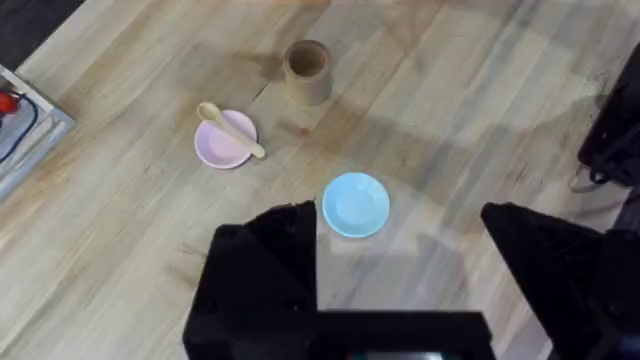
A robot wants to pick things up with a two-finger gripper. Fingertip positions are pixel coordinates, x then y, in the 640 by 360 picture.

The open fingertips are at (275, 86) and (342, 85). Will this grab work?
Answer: Yes

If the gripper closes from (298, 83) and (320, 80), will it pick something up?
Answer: No

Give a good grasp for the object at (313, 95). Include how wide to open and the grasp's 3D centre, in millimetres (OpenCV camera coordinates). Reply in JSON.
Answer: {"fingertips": [[277, 77], [339, 70]], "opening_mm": 78, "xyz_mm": [-11, -138, 458]}

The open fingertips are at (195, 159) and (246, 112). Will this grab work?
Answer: Yes

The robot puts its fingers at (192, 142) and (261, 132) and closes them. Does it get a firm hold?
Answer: Yes

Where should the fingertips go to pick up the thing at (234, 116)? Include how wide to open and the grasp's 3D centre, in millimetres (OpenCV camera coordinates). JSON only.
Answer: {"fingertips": [[195, 157], [254, 118]], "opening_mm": 90, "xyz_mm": [-118, -59, 469]}

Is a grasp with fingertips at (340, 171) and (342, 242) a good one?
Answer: Yes

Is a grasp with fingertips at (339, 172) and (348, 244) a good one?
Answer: Yes

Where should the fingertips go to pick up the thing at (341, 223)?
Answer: [[319, 196], [391, 216]]

